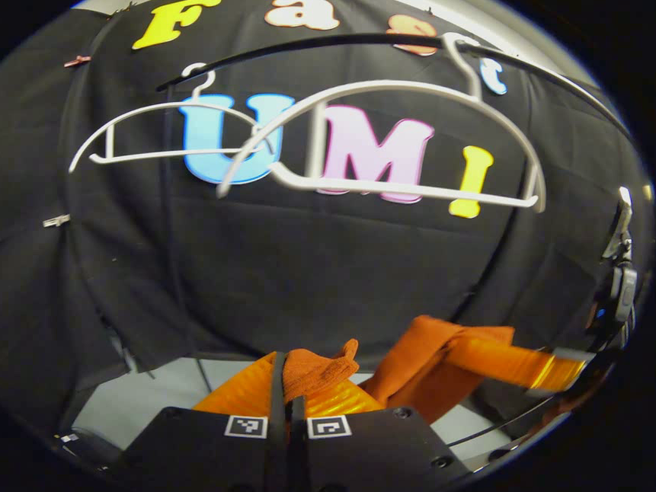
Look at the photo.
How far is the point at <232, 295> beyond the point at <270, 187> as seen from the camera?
0.138m
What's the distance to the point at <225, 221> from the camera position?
0.662m
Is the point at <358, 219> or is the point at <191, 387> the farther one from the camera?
The point at <191, 387>
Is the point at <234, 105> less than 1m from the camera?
Yes
